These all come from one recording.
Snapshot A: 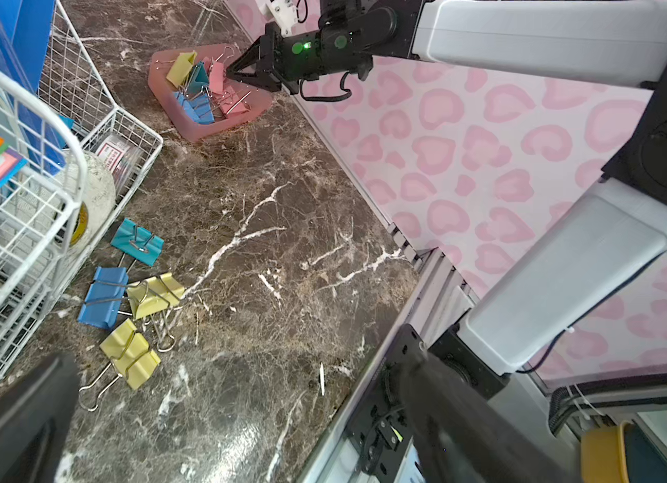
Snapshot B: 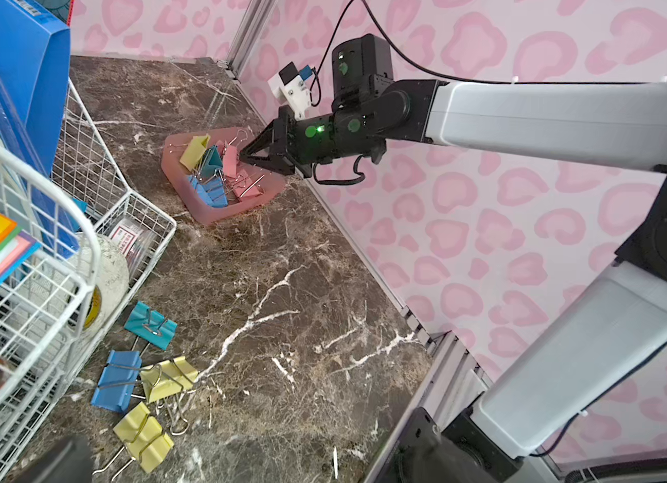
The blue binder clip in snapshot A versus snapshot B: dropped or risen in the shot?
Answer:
Risen
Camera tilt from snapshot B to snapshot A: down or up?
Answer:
Down
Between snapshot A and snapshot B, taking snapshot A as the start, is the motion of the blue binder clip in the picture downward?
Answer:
Yes
